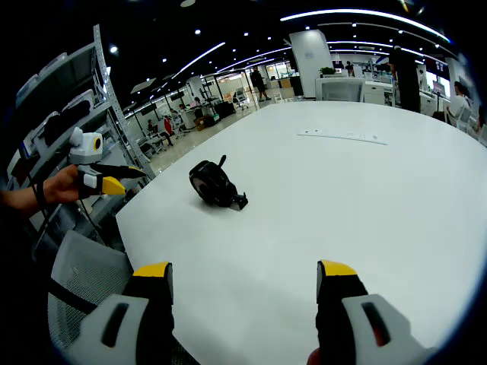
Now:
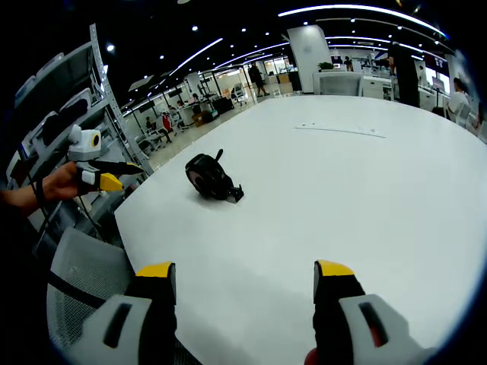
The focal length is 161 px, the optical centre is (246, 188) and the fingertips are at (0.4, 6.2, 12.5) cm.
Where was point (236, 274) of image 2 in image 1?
[238, 279]
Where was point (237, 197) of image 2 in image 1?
[241, 204]
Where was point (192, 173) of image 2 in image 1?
[196, 180]
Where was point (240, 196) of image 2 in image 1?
[244, 204]
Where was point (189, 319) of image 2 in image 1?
[187, 323]
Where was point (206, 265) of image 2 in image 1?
[208, 269]
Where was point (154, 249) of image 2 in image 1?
[156, 252]
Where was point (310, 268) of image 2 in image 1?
[311, 272]
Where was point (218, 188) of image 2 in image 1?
[221, 195]
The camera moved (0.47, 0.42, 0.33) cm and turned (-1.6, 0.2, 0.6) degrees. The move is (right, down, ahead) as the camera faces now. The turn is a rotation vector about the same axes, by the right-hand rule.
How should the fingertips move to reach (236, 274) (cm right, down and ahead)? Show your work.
Same point in image 1: (238, 279)
Lens distortion: too large to triangulate
Depth ≈ 19.0 cm
Right of the camera ≈ -1.3 cm
Down from the camera ≈ 11.4 cm
Offset = (right, down, depth) - fingertips = (-1.3, 11.4, 19.0) - (0.4, 6.2, 12.5) = (-1.7, 5.2, 6.5) cm
Between the fingers? no
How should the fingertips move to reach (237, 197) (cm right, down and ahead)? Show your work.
Same point in image 1: (241, 204)
Lens distortion: small
Without the rotation = (241, 204) rotated by (1.6, -0.2, -0.6) degrees = (241, 200)
Parallax in x = 241 - 237 = 4 px, too small to triangulate
Depth ≈ 29.6 cm
Right of the camera = (x - centre x) * depth / focal length = (237 - 246) * 29.6 / 161 = -1.7 cm
Down from the camera = (y - centre y) * depth / focal length = (197 - 188) * 29.6 / 161 = 1.7 cm
Offset = (right, down, depth) - fingertips = (-1.7, 1.7, 29.6) - (0.4, 6.2, 12.5) = (-2.1, -4.5, 17.1) cm
Between the fingers? no
